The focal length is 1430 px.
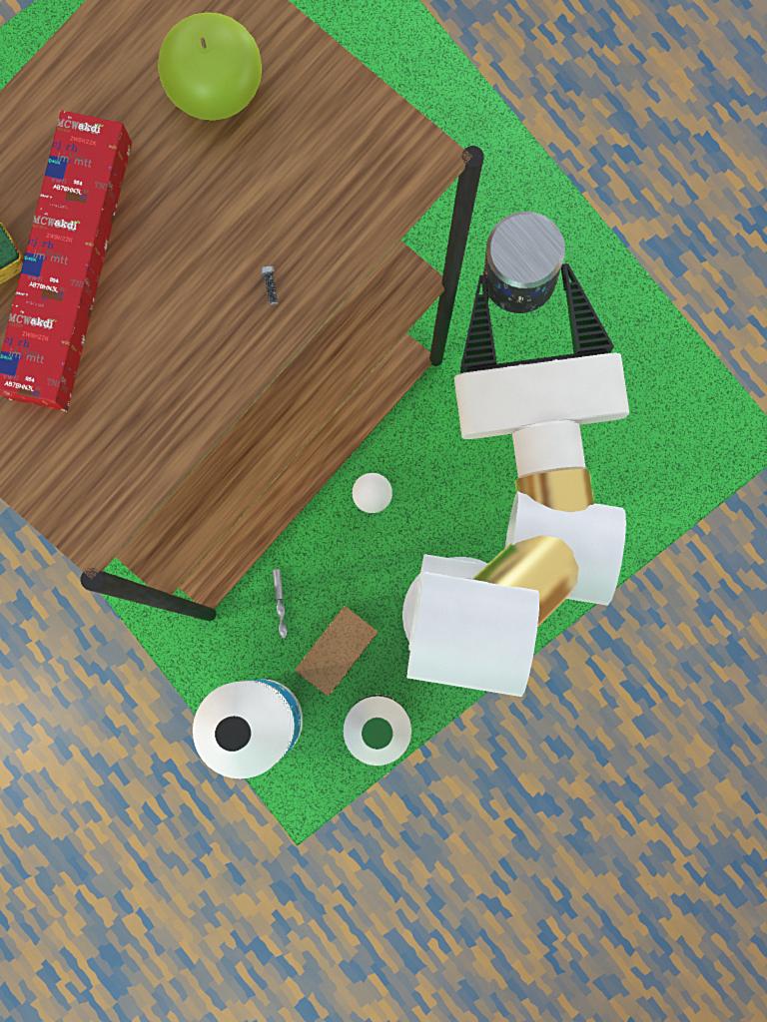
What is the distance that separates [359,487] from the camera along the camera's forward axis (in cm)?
152.9

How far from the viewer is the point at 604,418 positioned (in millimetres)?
1379

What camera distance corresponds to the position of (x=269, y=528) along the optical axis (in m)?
1.553

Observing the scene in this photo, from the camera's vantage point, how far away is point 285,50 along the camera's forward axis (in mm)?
958

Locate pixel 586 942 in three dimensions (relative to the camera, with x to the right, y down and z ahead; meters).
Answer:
(0.324, 0.688, 2.282)

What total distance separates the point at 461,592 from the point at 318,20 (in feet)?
2.463

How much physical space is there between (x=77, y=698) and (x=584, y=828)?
2.772 ft

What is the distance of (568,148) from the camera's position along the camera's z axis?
2422 mm

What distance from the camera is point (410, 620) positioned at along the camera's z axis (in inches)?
59.73

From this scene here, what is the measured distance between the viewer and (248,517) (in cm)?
155.5

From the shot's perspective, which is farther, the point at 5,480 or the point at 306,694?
the point at 306,694

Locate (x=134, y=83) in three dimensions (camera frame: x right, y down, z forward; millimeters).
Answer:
(-166, -285, 955)

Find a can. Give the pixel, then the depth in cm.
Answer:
[523, 261], 134.2 cm

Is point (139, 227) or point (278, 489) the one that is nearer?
point (139, 227)

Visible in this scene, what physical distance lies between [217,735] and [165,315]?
434 mm

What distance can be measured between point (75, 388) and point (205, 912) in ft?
5.035

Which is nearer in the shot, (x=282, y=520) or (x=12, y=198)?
(x=12, y=198)

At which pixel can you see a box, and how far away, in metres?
[336, 651], 1.519 metres

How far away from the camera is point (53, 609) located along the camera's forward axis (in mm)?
2336
